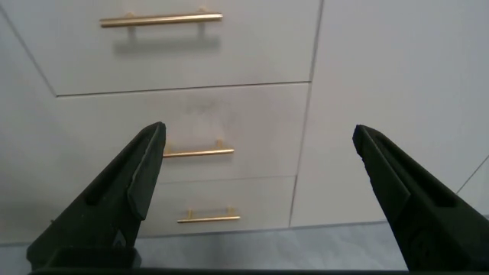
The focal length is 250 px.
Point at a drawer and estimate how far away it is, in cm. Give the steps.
Location: (250, 49)
Opposite edges: (27, 47), (312, 47)
Apparent size = 312 − 27 = 285 px
Physical size ≈ 37.5 cm
Distance from the camera = focal length × physical size ÷ apparent size = 250 × 37.5 ÷ 285 = 32.9 cm
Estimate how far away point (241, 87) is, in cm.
37.3
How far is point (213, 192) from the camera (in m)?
0.54
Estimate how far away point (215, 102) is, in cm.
38.9
